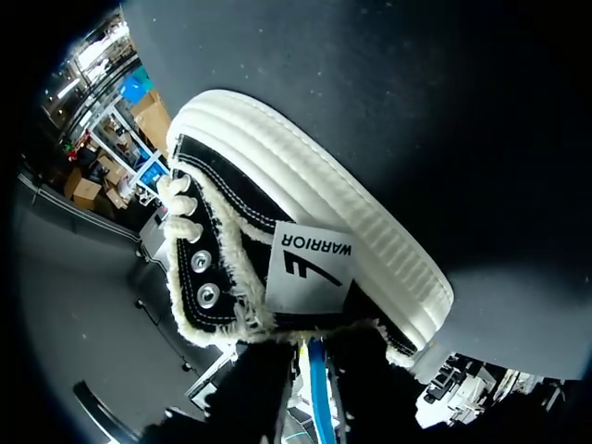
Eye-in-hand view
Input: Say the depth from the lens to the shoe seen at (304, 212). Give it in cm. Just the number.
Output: 8.0
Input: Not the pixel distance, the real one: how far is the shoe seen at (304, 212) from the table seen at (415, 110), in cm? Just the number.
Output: 5.7
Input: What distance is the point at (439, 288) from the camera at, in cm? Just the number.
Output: 8.1
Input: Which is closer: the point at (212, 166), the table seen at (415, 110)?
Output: table seen at (415, 110)
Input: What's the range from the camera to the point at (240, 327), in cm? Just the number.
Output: 7.5
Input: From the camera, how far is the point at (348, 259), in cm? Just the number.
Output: 7.9
